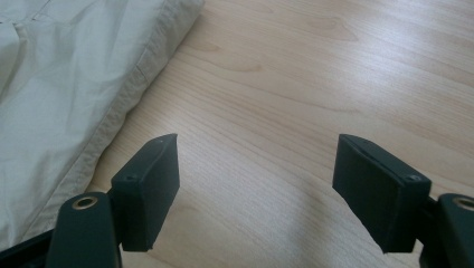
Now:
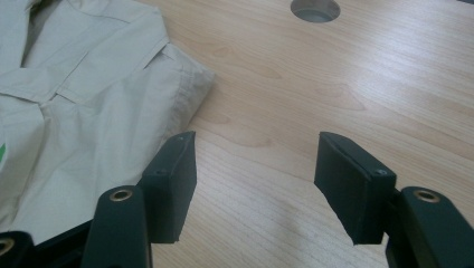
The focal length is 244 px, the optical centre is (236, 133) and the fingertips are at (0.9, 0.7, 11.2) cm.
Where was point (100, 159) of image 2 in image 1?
[77, 61]
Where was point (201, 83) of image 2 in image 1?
[188, 3]
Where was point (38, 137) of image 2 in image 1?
[12, 55]
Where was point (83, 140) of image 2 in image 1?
[60, 51]
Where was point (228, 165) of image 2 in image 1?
[218, 88]
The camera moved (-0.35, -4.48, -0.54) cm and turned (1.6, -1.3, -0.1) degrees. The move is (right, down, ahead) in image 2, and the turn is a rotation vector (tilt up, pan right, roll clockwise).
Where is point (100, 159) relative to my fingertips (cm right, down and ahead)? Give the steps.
In image 1: (77, 61)
Lens distortion: small
With the camera's turn undone = (77, 61) rotated by (-1.6, 1.3, 0.1) degrees = (86, 69)
Parallax in y = 69 - 159 = -90 px
Pixels from centre = 69 - 133 = -64 px
Depth = (focal length × move down - pixels from centre × move ahead) / parallax = (244 × (-4.48) - (-64) × (-0.54)) / (-90) = (-1093.12 - 34.56) / (-90) = -1127.68 / (-90) = 12.5 cm
Right of the camera = (x - centre x) × depth / focal length = (100 - 236) × 12.5 / 244 = -7.0 cm
Down from the camera = (y - centre y) × depth / focal length = (159 - 133) × 12.5 / 244 = 1.3 cm
Offset = (right, down, depth) - fingertips = (-7.0, 1.3, 12.5) - (0.9, 0.7, 11.2) = (-7.9, 0.6, 1.3) cm
Between the fingers? no
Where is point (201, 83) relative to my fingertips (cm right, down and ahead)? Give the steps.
In image 1: (188, 3)
Lens distortion: small
With the camera's turn undone = (188, 3) rotated by (-1.6, 1.3, 0.1) degrees = (195, 12)
Parallax in y = 12 - 83 = -71 px
Pixels from centre = 12 - 133 = -121 px
Depth = (focal length × move down - pixels from centre × move ahead) / parallax = (244 × (-4.48) - (-121) × (-0.54)) / (-71) = (-1093.12 - 65.34) / (-71) = -1158.46 / (-71) = 16.3 cm
Right of the camera = (x - centre x) × depth / focal length = (201 - 236) × 16.3 / 244 = -2.3 cm
Down from the camera = (y - centre y) × depth / focal length = (83 - 133) × 16.3 / 244 = -3.3 cm
Offset = (right, down, depth) - fingertips = (-2.3, -3.3, 16.3) - (0.9, 0.7, 11.2) = (-3.2, -4.0, 5.1) cm
Between the fingers? no
